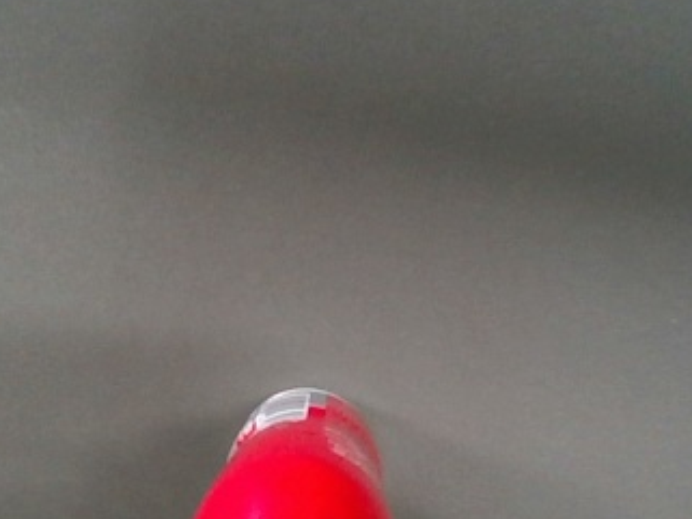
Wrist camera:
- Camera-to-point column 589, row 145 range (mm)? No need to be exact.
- Point column 589, row 145 has a depth from the camera of 299 mm.
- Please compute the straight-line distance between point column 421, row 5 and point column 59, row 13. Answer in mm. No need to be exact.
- The distance of point column 421, row 5 from point column 59, row 13 is about 125 mm.
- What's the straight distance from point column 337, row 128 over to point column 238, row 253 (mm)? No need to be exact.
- The distance separating point column 337, row 128 and point column 238, row 253 is roughly 56 mm.
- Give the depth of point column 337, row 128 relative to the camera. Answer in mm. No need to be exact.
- In this image, the depth of point column 337, row 128 is roughly 296 mm.
